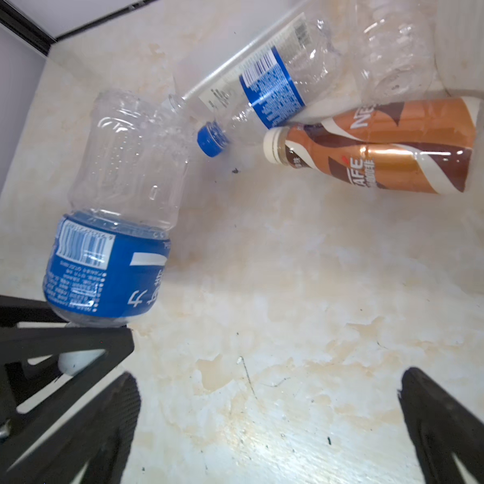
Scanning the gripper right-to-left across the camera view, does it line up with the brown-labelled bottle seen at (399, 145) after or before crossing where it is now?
before
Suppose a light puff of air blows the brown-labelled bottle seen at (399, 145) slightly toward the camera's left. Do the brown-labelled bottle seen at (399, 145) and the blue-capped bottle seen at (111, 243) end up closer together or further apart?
closer together
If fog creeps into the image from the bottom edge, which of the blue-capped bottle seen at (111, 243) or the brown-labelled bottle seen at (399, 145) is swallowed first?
the blue-capped bottle
